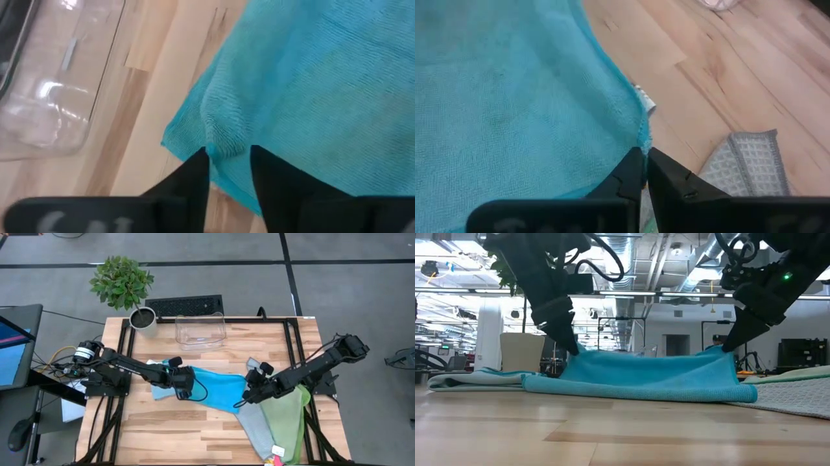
pixel [123, 179] distance from lens (metres) = 0.198
larger camera distance the teal towel seen at [224, 132] or pixel [308, 186] = teal towel seen at [224, 132]
depth of pixel [117, 15] (metres) = 0.239
